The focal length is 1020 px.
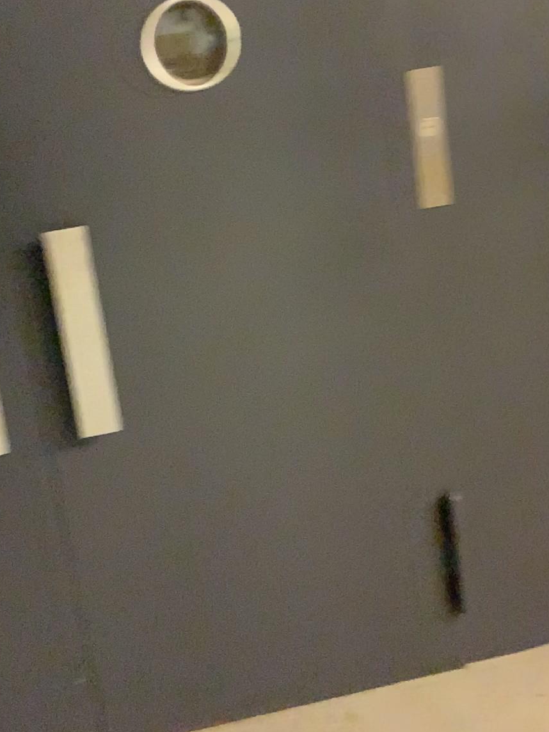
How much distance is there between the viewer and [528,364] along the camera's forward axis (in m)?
2.39

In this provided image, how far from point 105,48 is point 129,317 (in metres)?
0.56

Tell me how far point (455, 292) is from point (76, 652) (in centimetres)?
117

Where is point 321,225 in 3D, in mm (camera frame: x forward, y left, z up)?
(2185, -102, 302)

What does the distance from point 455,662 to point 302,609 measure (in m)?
0.41

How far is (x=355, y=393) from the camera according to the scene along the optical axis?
7.59ft

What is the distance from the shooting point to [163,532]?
7.60ft

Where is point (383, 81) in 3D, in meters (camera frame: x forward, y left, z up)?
(2.12, -0.23, 0.60)

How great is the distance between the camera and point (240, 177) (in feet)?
6.96

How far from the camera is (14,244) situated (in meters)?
2.07

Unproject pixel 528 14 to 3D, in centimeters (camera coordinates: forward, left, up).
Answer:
(215, -54, 75)

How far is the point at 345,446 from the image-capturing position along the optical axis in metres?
2.34

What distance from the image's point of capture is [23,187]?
2035 millimetres

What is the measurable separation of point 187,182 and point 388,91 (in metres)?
0.47

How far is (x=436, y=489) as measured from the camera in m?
2.42

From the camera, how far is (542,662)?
2.53 m
